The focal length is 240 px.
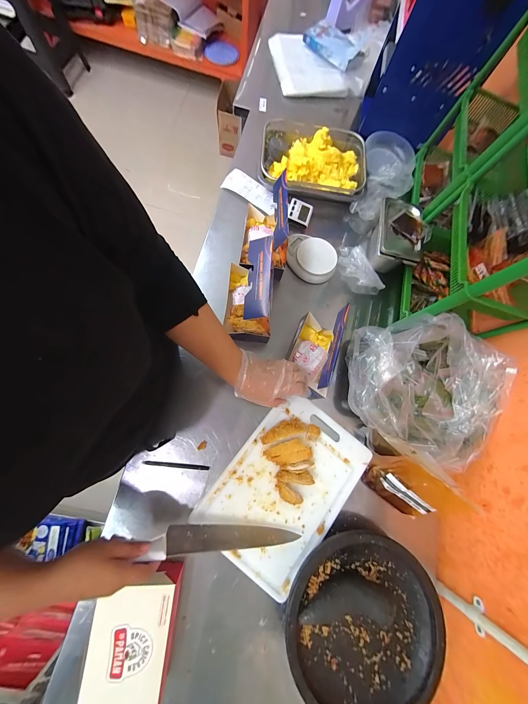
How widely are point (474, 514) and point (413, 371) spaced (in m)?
0.327

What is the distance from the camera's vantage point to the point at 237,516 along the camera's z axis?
0.475m

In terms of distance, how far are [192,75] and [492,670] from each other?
9.964ft

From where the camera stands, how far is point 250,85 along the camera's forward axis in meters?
0.932

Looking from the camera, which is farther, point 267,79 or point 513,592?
point 267,79

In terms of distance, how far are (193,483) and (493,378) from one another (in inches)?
24.59

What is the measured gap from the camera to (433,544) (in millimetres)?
702

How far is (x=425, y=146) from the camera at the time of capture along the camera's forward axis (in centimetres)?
72.2

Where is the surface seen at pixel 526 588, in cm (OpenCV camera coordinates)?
(45.5, 41.0, 41.0)

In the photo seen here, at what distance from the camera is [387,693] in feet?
1.356

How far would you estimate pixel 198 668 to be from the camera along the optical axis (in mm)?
418

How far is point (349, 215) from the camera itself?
28.57 inches

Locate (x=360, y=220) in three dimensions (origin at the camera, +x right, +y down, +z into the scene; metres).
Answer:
(0.285, -0.387, 0.722)

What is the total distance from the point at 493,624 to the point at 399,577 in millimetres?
163

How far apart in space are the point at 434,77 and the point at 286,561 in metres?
1.204

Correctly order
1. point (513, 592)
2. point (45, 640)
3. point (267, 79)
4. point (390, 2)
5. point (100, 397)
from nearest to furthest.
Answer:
point (100, 397) < point (513, 592) < point (45, 640) < point (267, 79) < point (390, 2)

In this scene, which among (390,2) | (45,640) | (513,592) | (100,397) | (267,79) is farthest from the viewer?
(390,2)

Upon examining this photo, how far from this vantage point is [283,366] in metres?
0.455

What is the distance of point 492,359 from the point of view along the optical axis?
470 millimetres

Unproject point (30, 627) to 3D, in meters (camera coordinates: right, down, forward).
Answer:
(-0.557, 0.658, 0.557)

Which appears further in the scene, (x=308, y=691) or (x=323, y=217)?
(x=323, y=217)

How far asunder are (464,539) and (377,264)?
672 millimetres
